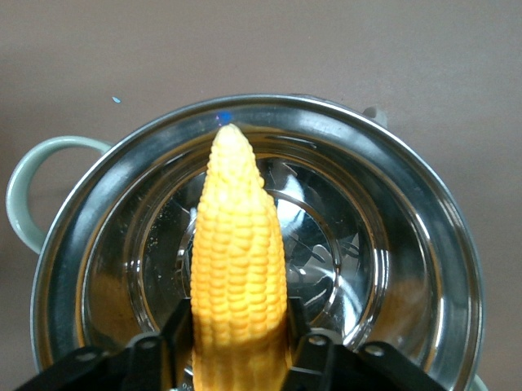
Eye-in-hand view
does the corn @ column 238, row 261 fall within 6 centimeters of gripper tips yes
